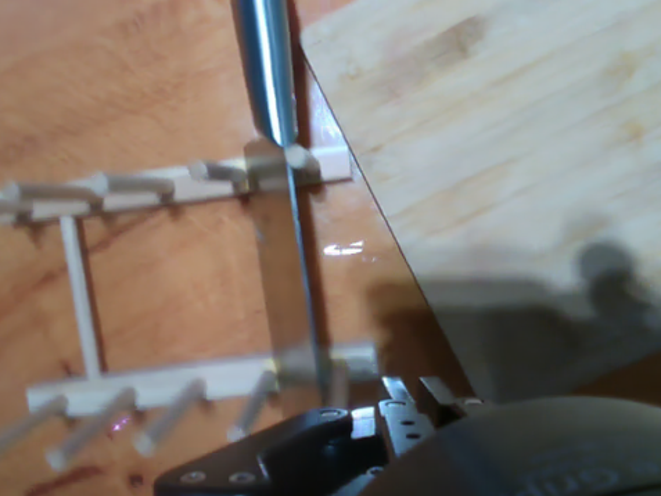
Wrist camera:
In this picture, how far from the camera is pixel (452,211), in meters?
approximately 0.352 m

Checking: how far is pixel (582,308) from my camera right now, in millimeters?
approximately 353 mm

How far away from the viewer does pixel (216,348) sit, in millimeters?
approximately 382 mm

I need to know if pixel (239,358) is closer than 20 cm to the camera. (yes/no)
no

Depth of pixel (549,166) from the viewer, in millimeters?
approximately 347 mm

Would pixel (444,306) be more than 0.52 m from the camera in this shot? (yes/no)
no

